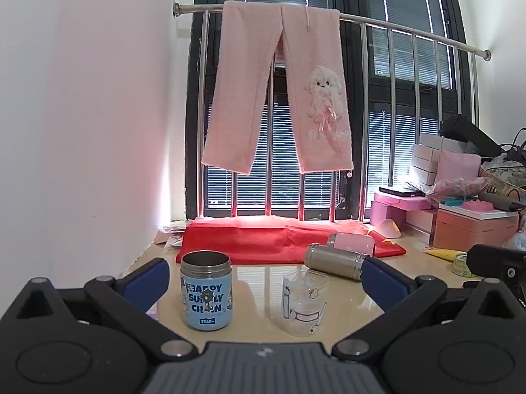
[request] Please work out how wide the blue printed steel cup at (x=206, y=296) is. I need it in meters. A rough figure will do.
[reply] 0.08 m
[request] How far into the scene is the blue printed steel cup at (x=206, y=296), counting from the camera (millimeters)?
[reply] 421 mm
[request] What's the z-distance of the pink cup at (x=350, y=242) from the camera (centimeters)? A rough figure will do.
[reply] 72 cm
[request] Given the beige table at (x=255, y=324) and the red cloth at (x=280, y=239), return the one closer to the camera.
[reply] the beige table
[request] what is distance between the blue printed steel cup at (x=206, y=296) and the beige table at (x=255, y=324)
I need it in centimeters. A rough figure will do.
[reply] 11 cm
